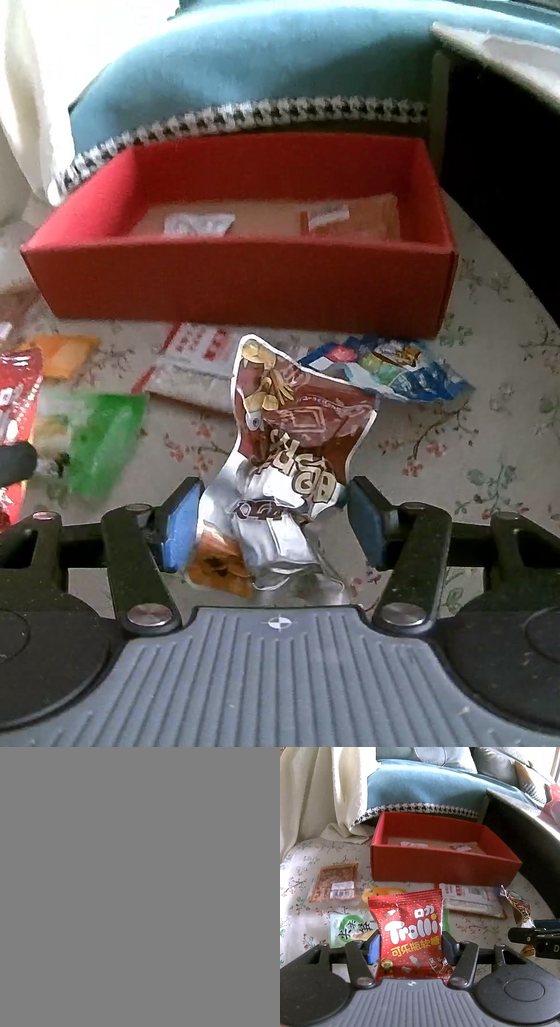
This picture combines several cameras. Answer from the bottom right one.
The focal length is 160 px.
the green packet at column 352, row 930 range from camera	7.4 in
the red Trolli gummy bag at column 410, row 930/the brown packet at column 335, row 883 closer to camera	The red Trolli gummy bag
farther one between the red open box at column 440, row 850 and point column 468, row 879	Point column 468, row 879
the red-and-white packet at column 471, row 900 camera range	10.2 in
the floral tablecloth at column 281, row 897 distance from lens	7.8 in
